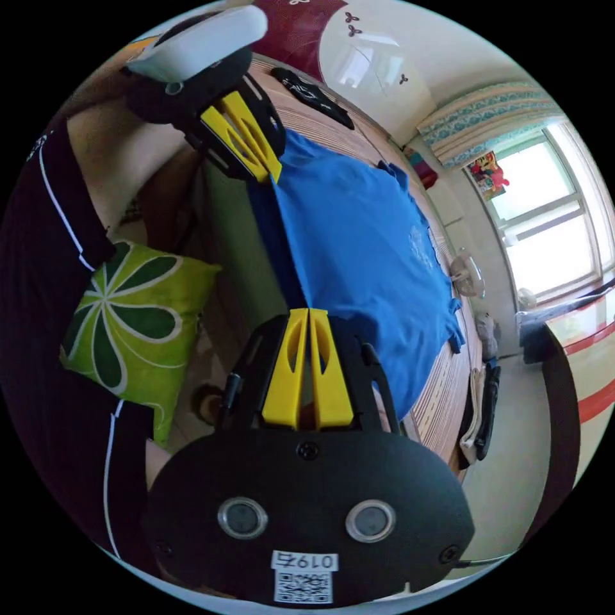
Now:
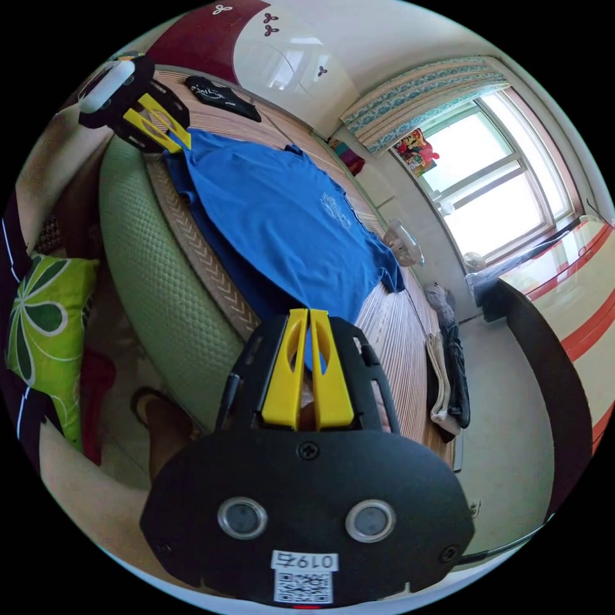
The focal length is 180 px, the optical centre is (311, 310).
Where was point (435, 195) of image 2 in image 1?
[501, 223]
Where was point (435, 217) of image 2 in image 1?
[499, 246]
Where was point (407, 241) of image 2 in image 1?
[473, 273]
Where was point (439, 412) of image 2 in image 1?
[467, 441]
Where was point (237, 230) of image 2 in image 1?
[378, 277]
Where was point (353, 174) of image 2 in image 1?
[425, 187]
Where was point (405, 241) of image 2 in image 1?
[471, 273]
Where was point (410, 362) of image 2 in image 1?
[458, 393]
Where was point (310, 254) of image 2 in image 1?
[416, 297]
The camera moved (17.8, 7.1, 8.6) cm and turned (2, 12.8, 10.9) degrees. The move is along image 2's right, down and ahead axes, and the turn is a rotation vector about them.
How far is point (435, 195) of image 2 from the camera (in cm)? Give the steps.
Match in image 1: (501, 223)
Lens distortion: too large to triangulate
Estimated depth ~ 180.6 cm
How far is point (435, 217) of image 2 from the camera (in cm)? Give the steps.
Match in image 1: (499, 246)
Lens distortion: too large to triangulate
Estimated depth ~ 181.6 cm
